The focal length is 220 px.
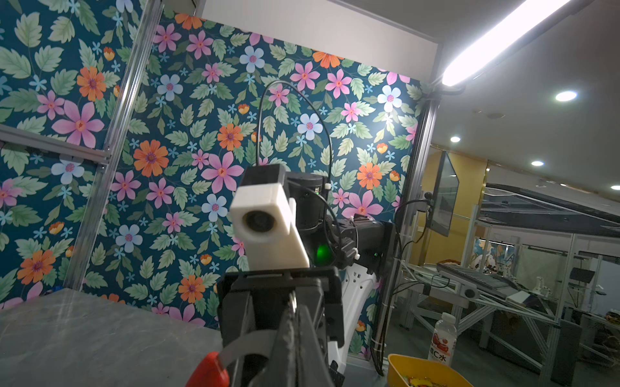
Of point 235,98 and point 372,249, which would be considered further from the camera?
point 235,98

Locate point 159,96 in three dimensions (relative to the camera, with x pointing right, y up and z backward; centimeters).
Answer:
(-47.5, 32.0, -74.7)

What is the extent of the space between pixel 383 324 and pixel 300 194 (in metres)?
0.676

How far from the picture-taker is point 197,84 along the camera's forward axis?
748 mm

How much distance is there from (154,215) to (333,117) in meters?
0.686

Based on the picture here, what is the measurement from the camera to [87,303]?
620 millimetres

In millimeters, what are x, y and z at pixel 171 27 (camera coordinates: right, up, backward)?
(-438, 549, -755)

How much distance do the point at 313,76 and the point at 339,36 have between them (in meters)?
0.208

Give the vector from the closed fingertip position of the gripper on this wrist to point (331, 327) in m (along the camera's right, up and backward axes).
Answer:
(0.026, -0.040, -0.065)

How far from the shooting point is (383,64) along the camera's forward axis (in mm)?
820

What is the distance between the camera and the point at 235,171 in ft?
2.447

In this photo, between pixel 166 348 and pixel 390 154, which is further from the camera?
pixel 390 154

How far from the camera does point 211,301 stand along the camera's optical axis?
2.416 feet

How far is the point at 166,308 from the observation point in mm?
730

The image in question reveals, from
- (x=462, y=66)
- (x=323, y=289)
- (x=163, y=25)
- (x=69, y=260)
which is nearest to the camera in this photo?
(x=323, y=289)

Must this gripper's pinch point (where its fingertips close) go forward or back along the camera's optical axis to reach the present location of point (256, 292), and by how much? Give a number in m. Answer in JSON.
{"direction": "forward", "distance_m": 0.074}

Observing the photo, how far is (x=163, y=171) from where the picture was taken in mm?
741

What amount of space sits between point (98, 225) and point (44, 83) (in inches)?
16.25

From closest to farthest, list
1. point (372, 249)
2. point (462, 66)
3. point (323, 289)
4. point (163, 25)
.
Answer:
point (323, 289)
point (372, 249)
point (462, 66)
point (163, 25)

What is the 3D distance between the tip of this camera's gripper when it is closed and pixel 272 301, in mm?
81

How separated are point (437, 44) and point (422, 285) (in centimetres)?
85.1

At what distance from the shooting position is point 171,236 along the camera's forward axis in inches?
29.07

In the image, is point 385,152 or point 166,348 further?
point 385,152

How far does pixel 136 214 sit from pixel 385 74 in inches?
38.30

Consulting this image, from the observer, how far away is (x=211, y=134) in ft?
2.444

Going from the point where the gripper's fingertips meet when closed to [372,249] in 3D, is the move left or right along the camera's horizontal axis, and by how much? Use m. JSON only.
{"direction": "right", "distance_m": 0.169}

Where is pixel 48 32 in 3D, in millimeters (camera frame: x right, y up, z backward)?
(-569, 353, -495)
